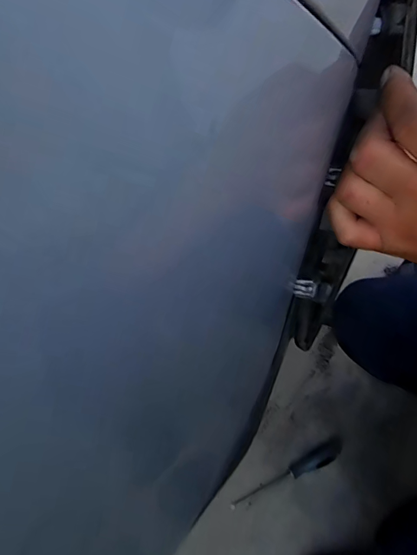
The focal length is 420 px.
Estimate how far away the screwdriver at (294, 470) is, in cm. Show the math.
Edges: (231, 508), (342, 443)
Real size parallel to the image plane ≈ 23.0 cm
Apparent size = √((342 - 231)² + (508 - 443)²) = 129 px
Depth = focal length × real size / apparent size = 420 × 23.0 / 129 = 74.9 cm
